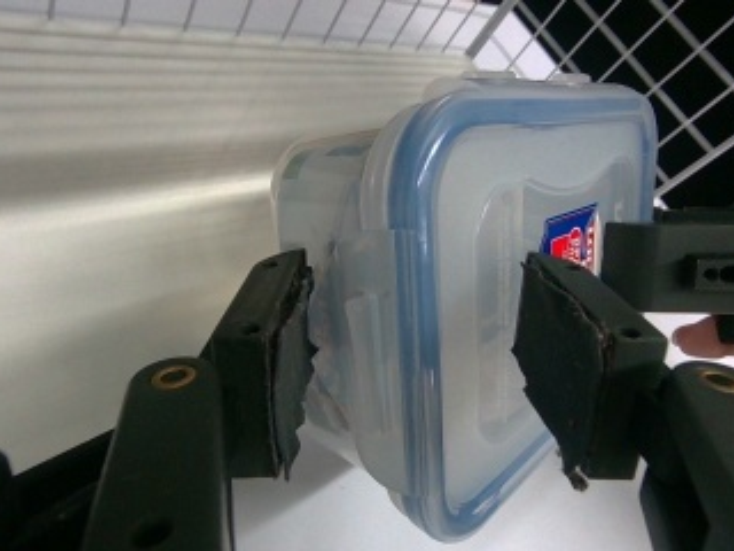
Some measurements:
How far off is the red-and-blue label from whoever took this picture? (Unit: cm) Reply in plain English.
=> The distance from the camera to the red-and-blue label is 13.9 centimetres.
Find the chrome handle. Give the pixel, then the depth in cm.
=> This photo doesn't show any chrome handle.
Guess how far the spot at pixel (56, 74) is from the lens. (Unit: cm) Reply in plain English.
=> The estimated depth of the spot at pixel (56, 74) from the camera is 17.1 centimetres.
